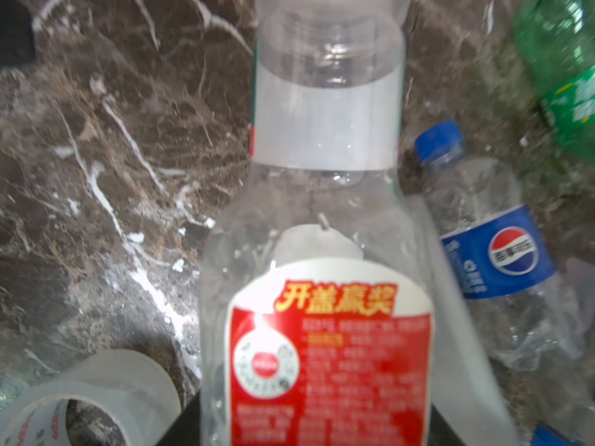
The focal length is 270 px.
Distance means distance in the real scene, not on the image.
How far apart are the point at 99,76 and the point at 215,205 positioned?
0.446 ft

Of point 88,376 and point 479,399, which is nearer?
point 479,399

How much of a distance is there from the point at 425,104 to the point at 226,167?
17.2 cm

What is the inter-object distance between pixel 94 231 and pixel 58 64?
0.429 feet

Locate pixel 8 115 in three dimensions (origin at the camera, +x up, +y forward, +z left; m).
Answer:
(0.079, 0.221, 0.229)

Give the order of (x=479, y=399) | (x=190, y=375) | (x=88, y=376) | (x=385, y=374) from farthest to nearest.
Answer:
(x=190, y=375) > (x=88, y=376) > (x=479, y=399) > (x=385, y=374)

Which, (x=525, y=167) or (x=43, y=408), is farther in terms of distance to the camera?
(x=525, y=167)

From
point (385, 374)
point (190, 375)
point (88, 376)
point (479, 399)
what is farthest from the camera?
point (190, 375)

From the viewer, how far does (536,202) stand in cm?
21.0

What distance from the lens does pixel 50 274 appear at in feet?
0.701

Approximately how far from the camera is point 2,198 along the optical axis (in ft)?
0.713

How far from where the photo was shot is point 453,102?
0.708ft

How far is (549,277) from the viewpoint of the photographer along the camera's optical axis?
0.149m

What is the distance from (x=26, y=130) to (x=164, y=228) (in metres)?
0.132

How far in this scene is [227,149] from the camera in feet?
0.711

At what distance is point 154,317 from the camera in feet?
0.691

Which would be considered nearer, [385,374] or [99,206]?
[385,374]

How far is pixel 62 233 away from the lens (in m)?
0.215

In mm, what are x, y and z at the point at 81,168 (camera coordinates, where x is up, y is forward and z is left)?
(40, 218, 170)

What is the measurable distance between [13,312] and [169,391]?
0.134 m

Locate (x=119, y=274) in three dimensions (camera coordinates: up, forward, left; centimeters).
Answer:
(-3.8, 21.3, 13.8)

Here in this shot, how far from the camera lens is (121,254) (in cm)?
21.3

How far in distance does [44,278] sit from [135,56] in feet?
0.588
